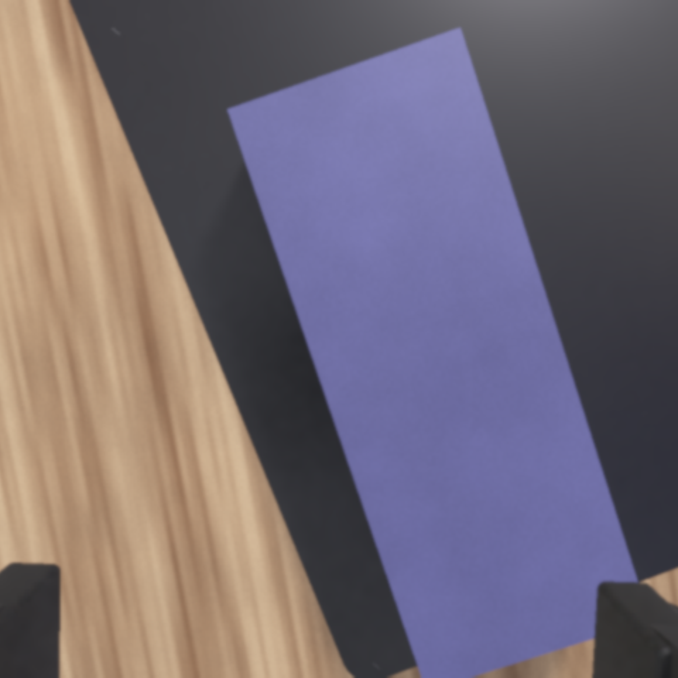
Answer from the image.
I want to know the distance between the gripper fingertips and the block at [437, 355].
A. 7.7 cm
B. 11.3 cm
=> A. 7.7 cm
